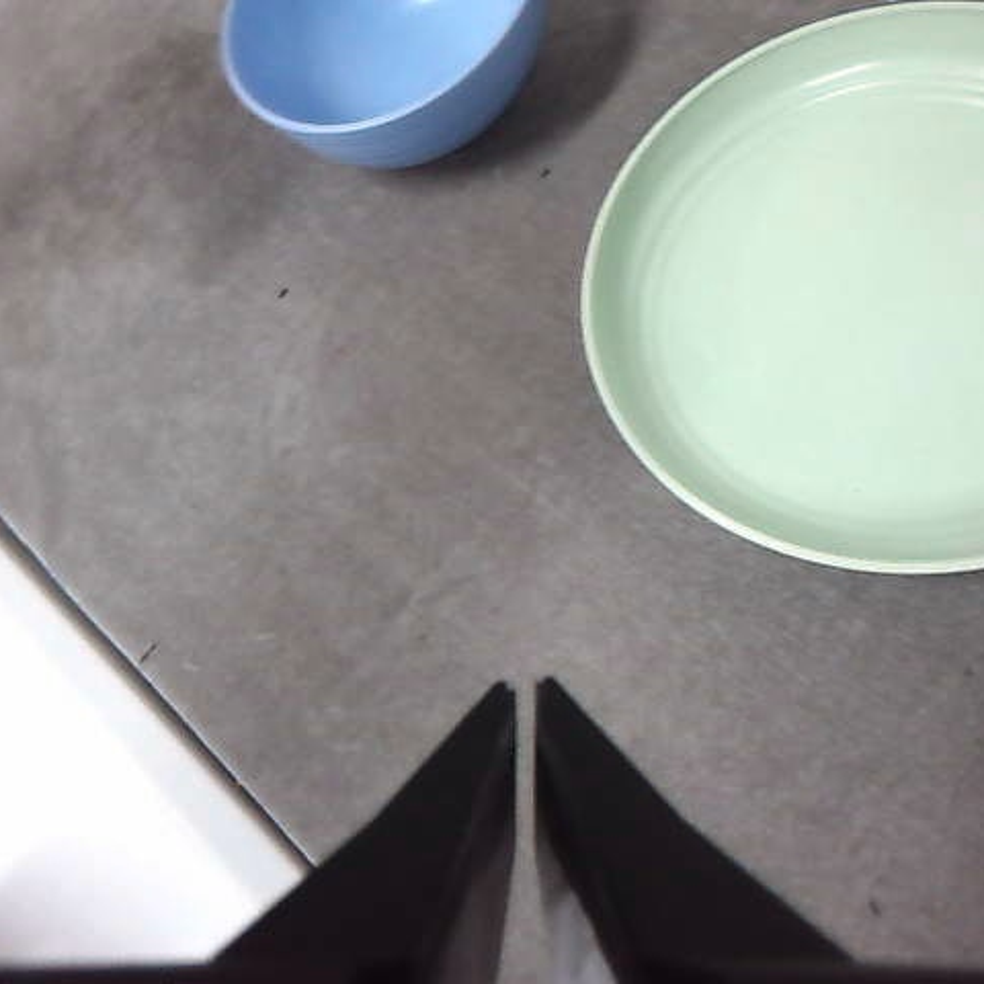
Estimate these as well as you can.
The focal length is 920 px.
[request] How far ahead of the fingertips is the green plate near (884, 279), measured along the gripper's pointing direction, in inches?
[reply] 8.5 in.
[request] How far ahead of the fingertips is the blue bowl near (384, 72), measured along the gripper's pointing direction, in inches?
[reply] 13.8 in.
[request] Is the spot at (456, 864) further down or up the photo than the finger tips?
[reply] Down.
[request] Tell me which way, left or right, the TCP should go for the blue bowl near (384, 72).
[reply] Left.
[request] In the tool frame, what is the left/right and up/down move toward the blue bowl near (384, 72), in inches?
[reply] Left: 2.4 in; up: 3.8 in.
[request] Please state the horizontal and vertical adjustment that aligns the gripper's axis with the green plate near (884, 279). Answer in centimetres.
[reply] Right: 12.3 cm; up: 2.5 cm.
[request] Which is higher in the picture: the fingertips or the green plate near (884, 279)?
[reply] The green plate near (884, 279).
